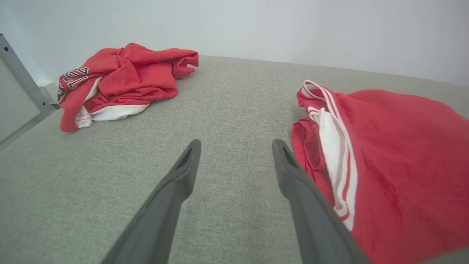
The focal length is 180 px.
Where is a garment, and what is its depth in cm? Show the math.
Position in the image: (124, 78)
Endpoints: (58, 97), (198, 61)
Span in pixels = √((198 − 58)² + (97 − 61)²) = 145 px
Actual span ≈ 20.4 cm
Distance from the camera = focal length × actual span / span in pixels = 180 × 20.4 / 145 = 25.3 cm
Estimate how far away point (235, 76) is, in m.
0.323
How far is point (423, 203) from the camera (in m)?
0.136
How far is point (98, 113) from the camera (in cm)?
23.2
